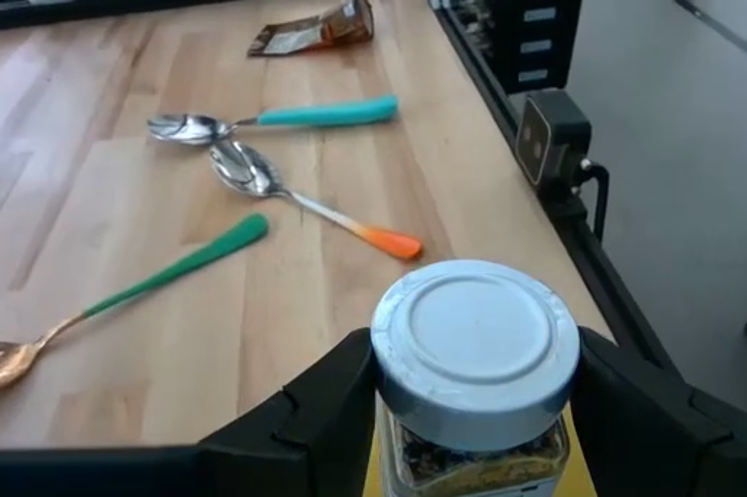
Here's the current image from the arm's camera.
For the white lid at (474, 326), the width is 4.0 cm.
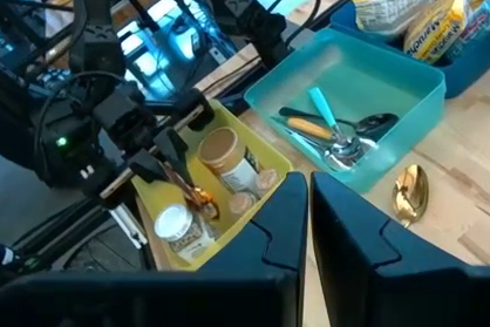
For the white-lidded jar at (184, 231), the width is 4.5 cm.
